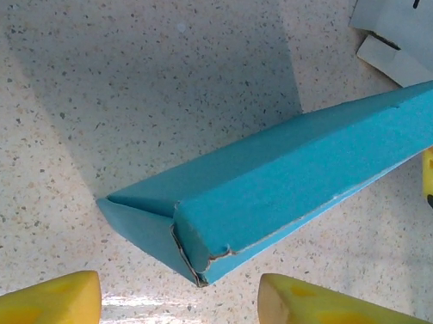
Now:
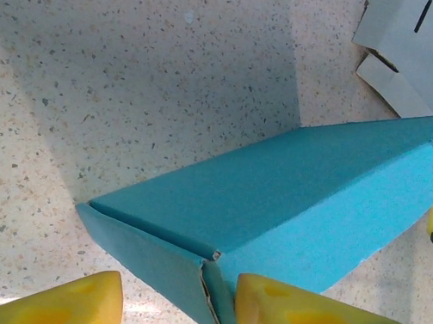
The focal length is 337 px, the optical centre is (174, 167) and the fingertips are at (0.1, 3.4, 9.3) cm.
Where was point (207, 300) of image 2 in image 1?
[180, 251]
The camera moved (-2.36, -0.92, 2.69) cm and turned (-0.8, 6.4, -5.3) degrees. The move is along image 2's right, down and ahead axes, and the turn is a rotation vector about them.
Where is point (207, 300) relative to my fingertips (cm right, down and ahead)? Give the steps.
Same point in image 1: (180, 251)
Lens distortion: small
Corrected for the turn = (180, 251) rotated by (0.8, -6.4, 5.3) degrees = (135, 245)
Parallax in x = 135 - 207 = -72 px
Pixels from centre = 135 - 174 = -39 px
Depth = (focal length × move right - pixels from centre × move ahead) / parallax = (337 × (-2.36) - (-39) × 2.69) / (-72) = (-795.32 - (-104.91)) / (-72) = -690.41 / (-72) = 9.6 cm
Right of the camera = (x - centre x) × depth / focal length = (207 - 174) × 9.6 / 337 = 0.9 cm
Down from the camera = (y - centre y) × depth / focal length = (300 - 167) × 9.6 / 337 = 3.8 cm
From the fingertips = (right, down, depth) - fingertips = (0.9, 3.8, 9.6) - (0.1, 3.4, 9.3) = (0.8, 0.4, 0.3) cm
Would closing now pinch that exact spot? yes
